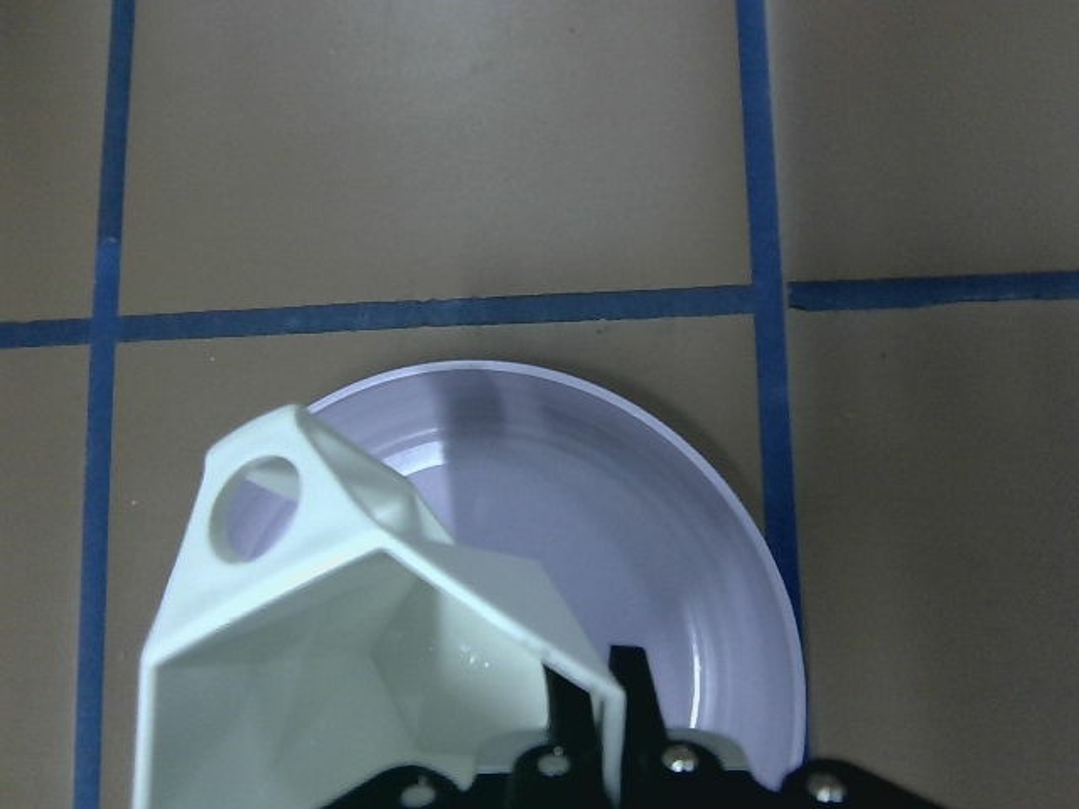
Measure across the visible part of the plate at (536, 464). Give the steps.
Real size: about 14.8 cm
Edge pixels: (426, 364), (805, 694)
Apparent size = sqrt((805 - 426)^2 + (694 - 364)^2) = 503 px
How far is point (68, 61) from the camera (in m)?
0.298
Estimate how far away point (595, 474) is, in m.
0.251
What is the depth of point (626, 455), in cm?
24.4
